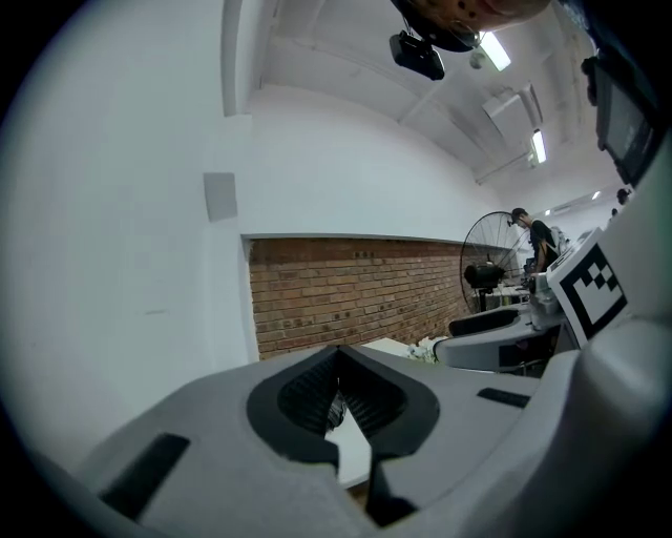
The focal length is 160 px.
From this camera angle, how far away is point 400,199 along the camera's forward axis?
1.242 m

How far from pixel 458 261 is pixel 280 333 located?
2.101 metres

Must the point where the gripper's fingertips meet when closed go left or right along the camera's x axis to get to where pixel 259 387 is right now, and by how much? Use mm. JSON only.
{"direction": "left", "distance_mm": 42}

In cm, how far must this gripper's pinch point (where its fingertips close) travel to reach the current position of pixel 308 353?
3.1

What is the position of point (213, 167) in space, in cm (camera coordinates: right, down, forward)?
(-55.9, -45.7, 54.0)

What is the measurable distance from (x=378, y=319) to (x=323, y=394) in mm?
1139

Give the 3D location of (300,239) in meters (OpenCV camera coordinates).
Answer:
(-0.236, -0.191, 1.022)

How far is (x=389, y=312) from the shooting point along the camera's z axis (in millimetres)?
1176

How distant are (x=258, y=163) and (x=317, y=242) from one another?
64.5cm

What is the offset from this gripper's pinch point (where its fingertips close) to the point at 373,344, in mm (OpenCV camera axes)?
(196, 372, 708)

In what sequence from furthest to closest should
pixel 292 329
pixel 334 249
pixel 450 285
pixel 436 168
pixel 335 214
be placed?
pixel 436 168
pixel 450 285
pixel 334 249
pixel 335 214
pixel 292 329

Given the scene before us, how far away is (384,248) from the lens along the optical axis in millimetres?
1269

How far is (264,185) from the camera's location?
825 mm

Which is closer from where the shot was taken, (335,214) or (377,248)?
(335,214)

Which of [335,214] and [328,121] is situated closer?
[335,214]

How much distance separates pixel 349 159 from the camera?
111.0cm

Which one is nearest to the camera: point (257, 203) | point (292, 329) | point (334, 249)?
point (257, 203)

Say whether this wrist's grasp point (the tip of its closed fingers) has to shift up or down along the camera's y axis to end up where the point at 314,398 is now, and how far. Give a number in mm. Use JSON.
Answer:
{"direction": "down", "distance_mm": 23}

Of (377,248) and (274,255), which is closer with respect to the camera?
(274,255)

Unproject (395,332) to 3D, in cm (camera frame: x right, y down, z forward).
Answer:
(46.8, 51.6, 116.7)

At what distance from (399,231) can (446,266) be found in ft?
2.970

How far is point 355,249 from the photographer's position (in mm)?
1163

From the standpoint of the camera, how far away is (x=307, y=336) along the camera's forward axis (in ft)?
3.029

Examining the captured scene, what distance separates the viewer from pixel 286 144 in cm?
92.4

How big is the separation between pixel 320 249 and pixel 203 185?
2.497 ft

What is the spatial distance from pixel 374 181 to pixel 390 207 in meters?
0.251

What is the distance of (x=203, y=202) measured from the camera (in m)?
0.568
